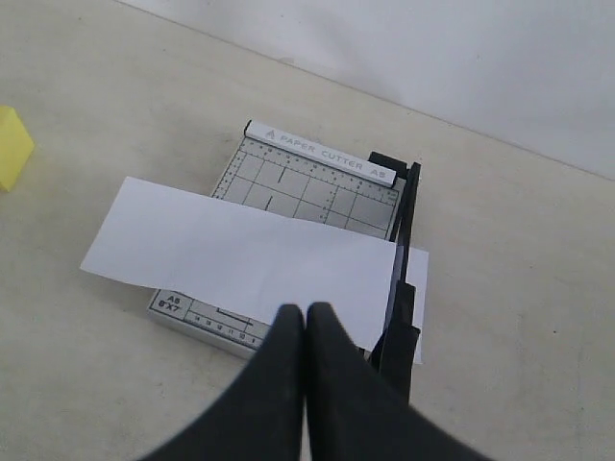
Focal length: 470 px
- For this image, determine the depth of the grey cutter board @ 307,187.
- 47.9 centimeters
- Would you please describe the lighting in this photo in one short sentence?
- The scene is evenly lit, with soft light and no harsh shadows on the table.
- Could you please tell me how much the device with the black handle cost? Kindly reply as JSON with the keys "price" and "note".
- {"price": null, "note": "The photo doesn't show what it cost, so I can't tell."}
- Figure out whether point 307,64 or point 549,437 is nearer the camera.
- Point 549,437
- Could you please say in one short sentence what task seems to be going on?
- A sheet of paper seems to be getting cut with a paper cutter.
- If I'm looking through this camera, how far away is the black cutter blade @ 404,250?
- 40.1 centimeters
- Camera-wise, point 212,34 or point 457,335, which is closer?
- Point 457,335
